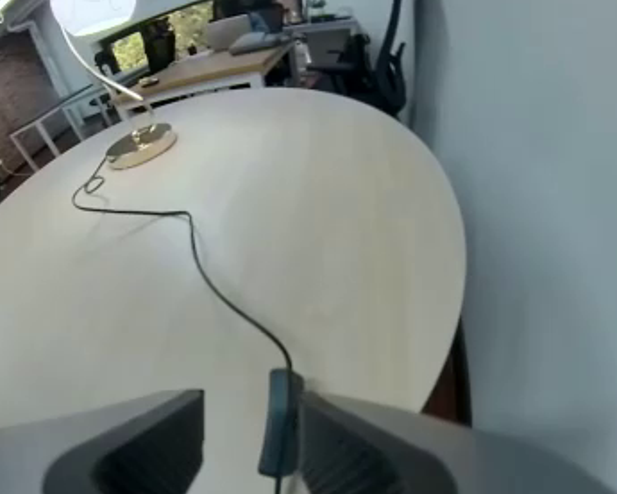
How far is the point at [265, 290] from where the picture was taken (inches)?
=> It's 8.6 in away.
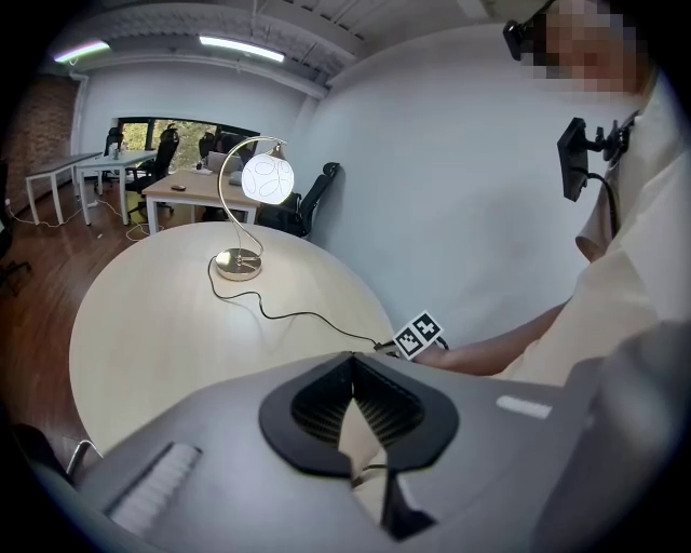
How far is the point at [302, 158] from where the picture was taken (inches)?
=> It's 95.6 in away.
